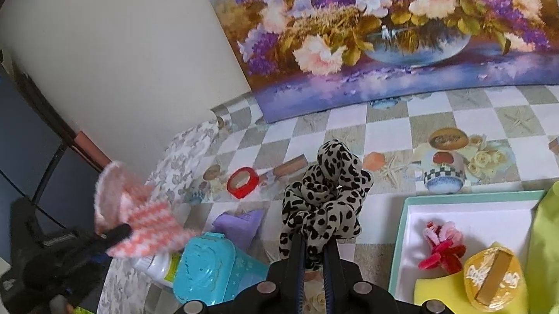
Could you check if the red tape roll is to the left or right of the sock in this image? Right.
Given that the round yellow packet won't move, must the red tape roll go left or right to reach it? Right.
vertically in the picture, does the purple cloth seen at (238, 221) go down or up to reach the round yellow packet? Down.
Does the red tape roll measure more than 2.8 centimetres in width? Yes.
For the purple cloth seen at (238, 221) to reach the leopard-print scrunchie, which depth direction relative to the camera is needed: farther or closer? Closer.
Ignoring horizontal offset, is the flower painting down or up from the shallow white tray seen at (410, 204) in the frame? Up.
